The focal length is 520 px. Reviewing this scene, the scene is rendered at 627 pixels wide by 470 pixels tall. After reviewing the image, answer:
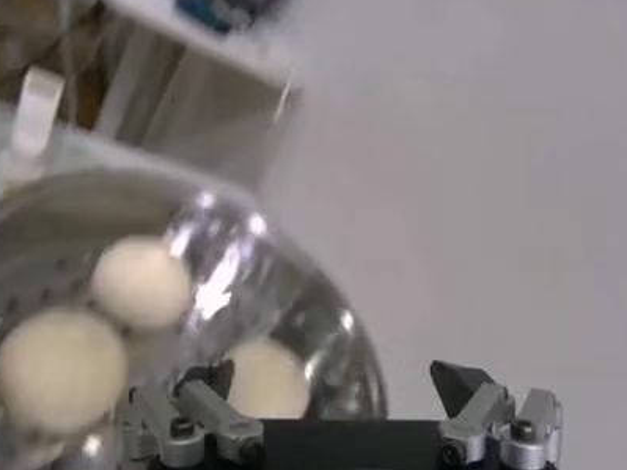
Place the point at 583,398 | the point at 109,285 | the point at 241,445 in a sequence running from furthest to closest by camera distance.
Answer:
the point at 583,398
the point at 109,285
the point at 241,445

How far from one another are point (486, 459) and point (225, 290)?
320 mm

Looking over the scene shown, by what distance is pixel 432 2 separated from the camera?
71.2 cm

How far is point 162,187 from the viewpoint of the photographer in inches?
16.61

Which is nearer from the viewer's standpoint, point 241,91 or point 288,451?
point 288,451

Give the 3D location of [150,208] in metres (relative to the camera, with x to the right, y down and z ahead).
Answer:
(-0.134, -0.022, 0.423)

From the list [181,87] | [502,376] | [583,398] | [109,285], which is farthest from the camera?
[181,87]

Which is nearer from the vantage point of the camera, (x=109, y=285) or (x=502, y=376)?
(x=109, y=285)

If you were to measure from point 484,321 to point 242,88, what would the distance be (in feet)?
2.761

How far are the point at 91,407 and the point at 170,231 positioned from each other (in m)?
0.163

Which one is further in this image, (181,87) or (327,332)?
(181,87)

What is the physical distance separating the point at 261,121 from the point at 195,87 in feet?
1.584

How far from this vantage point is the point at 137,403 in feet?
0.542

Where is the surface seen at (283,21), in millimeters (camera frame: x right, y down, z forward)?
(-62, -438, 1066)

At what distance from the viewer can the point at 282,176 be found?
0.942 metres

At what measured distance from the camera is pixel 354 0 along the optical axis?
0.876 meters

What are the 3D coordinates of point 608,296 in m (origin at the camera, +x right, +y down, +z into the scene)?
(0.251, 0.052, 0.434)

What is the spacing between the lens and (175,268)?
0.411 metres

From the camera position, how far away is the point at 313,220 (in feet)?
2.723

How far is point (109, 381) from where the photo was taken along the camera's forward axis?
0.336m

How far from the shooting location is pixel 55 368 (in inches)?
12.58

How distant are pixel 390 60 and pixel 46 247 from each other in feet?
1.840

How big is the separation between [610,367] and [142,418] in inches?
15.73
